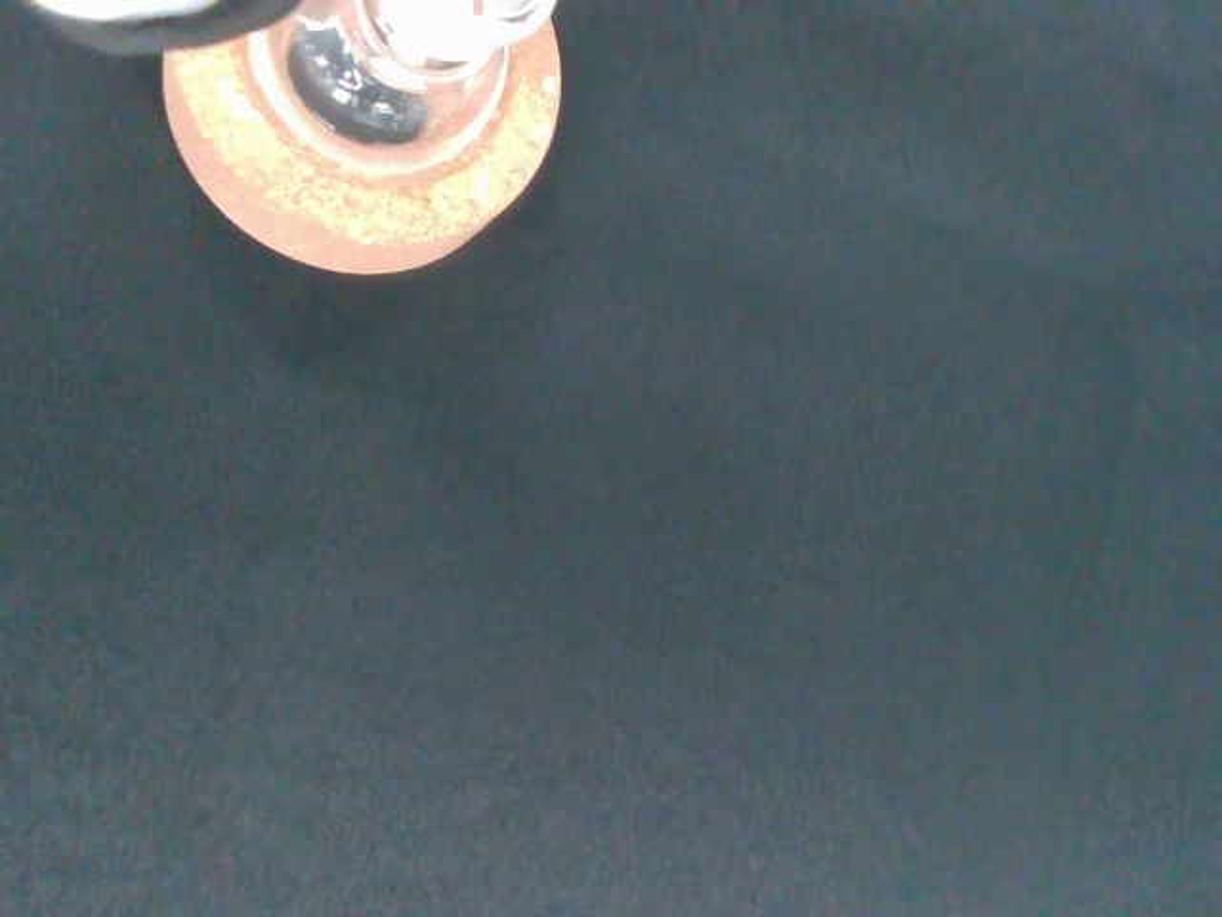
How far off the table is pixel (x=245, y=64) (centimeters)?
Approx. 3.3 cm.
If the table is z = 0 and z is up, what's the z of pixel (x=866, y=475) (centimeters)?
Approx. 0.0 cm.
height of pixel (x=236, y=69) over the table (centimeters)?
Approx. 3.2 cm.
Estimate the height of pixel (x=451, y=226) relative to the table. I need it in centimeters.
Approx. 2.8 cm.
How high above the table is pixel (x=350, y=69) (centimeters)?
Approx. 4.2 cm.
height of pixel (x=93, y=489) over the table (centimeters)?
Approx. 0.0 cm.
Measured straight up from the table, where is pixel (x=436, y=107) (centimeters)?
Approx. 3.8 cm.
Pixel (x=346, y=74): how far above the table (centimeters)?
Approx. 4.1 cm.
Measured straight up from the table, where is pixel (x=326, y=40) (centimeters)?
Approx. 4.3 cm.
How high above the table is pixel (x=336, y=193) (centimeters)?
Approx. 3.0 cm.
